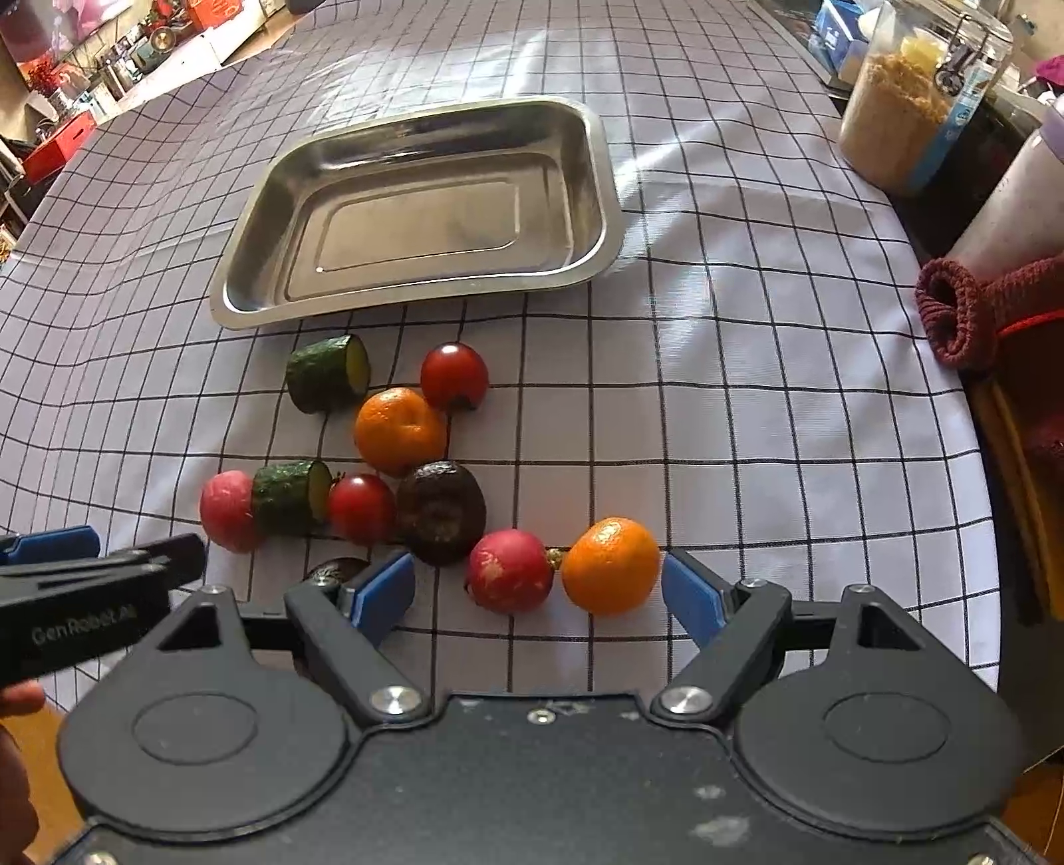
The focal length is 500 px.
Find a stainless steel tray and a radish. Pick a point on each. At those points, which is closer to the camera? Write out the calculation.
Stainless steel tray: at (500, 193), depth ≈ 30.6 cm
Radish: at (511, 575), depth ≈ 18.9 cm
Depths: 18.9 < 30.6
Closer: radish
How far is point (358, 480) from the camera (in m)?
0.212
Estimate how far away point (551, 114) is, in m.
0.299
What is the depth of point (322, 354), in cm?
22.8
